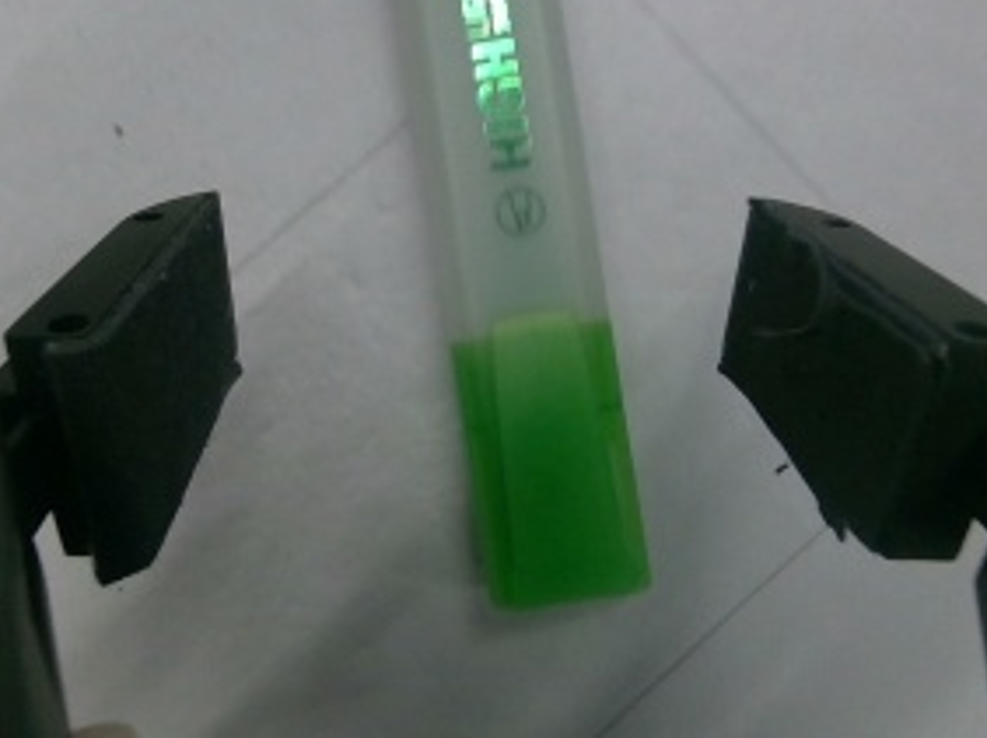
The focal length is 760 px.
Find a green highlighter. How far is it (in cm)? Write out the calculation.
Location: (498, 152)
Opposite edges: (441, 257), (593, 233)
Size in pixels = √((593 − 441)² + (257 − 233)²) = 154 px
Physical size ≈ 2.3 cm
Depth = focal length × physical size / size in pixels = 760 × 2.3 / 154 = 11.4 cm
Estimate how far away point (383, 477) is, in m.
0.122
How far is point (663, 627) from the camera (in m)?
0.120
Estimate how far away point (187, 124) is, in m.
0.124
